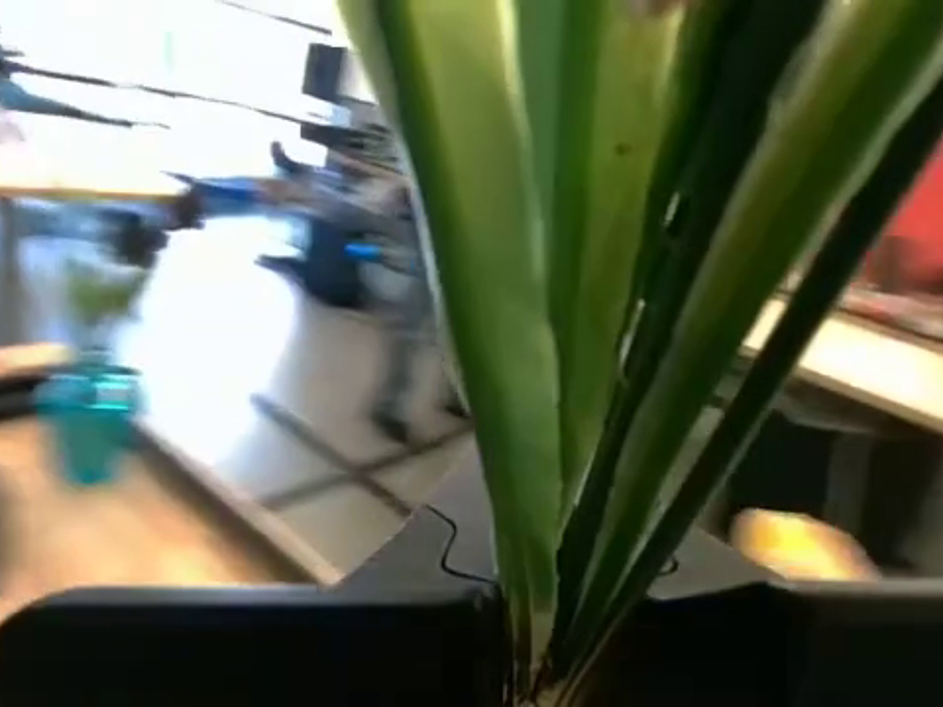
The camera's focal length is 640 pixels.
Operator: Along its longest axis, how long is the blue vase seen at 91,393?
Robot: Approximately 11.6 cm.
